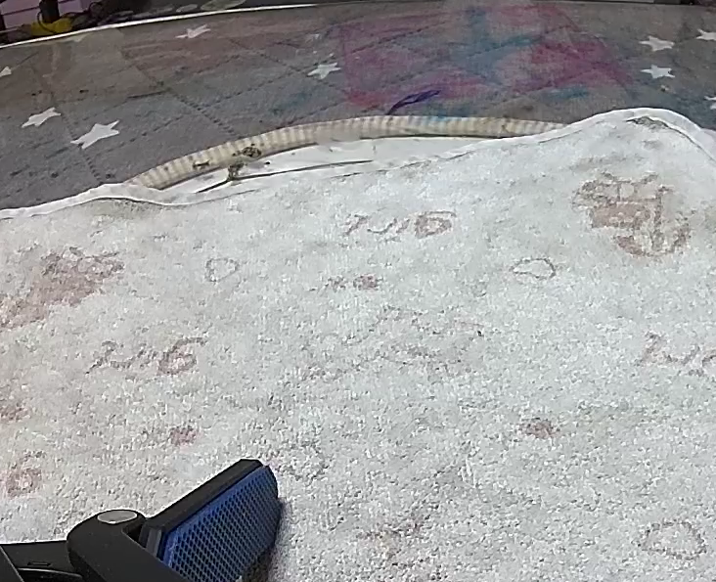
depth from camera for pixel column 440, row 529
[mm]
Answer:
144 mm
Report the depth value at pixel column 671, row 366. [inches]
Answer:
6.7 in
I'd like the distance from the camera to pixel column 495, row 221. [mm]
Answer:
228 mm
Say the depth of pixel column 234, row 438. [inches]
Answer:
6.8 in
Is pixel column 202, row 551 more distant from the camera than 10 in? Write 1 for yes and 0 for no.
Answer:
0
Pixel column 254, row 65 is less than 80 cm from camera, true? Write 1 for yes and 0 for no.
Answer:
1
